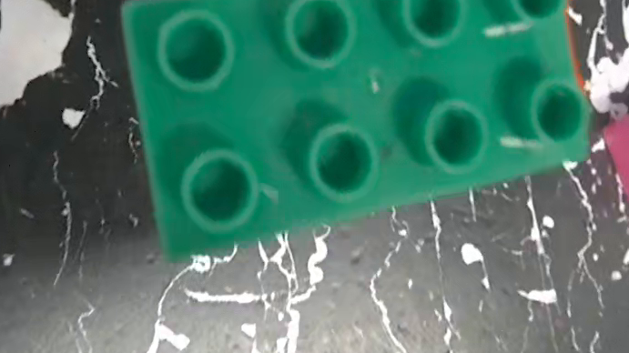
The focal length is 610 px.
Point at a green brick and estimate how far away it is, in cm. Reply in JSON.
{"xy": [353, 94], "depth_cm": 8.2}
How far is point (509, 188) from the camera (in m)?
0.214
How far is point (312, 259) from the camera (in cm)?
19.8
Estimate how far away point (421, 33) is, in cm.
8.1
